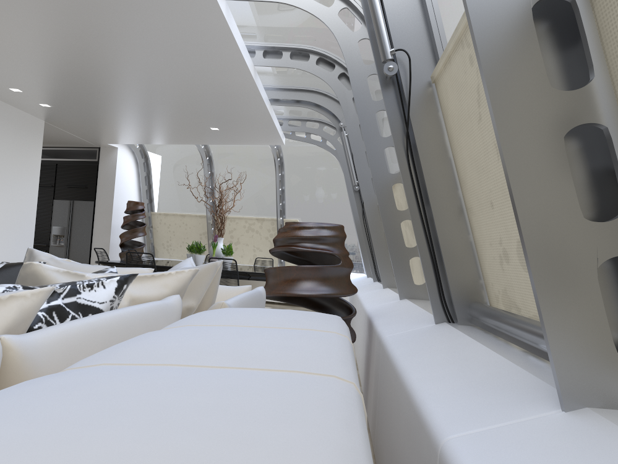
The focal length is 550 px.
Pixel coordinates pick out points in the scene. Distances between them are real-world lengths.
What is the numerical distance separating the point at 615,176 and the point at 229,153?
10229 mm

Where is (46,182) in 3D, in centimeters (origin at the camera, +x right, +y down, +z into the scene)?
(-547, -102, 1143)

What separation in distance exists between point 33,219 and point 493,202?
8.43m

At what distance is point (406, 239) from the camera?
4960 millimetres

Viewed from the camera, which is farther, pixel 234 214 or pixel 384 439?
pixel 234 214

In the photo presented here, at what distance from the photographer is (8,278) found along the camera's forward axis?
89.3 inches

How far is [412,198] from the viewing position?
9.01ft

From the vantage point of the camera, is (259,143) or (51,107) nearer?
(51,107)

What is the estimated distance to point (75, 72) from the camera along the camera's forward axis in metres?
6.24

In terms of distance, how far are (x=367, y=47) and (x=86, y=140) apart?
23.9 ft

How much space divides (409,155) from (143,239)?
10.1 metres

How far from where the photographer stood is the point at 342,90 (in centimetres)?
590

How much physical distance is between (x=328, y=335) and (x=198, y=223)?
10797 mm

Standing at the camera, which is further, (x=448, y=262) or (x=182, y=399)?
(x=448, y=262)

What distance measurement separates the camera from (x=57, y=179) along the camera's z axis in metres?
11.4

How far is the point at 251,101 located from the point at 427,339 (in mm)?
5142

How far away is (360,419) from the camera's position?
628mm

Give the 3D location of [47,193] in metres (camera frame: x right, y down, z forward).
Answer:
(-5.42, -0.79, 11.41)

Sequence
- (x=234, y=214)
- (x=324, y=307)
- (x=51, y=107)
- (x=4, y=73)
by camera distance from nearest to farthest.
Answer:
(x=324, y=307), (x=4, y=73), (x=51, y=107), (x=234, y=214)

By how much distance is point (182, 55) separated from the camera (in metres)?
5.45

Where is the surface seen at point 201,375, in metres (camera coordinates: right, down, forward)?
(-0.14, 0.19, 0.71)

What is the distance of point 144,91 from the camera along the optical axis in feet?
22.4

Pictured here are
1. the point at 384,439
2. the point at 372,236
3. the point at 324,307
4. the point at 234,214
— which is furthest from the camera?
the point at 234,214
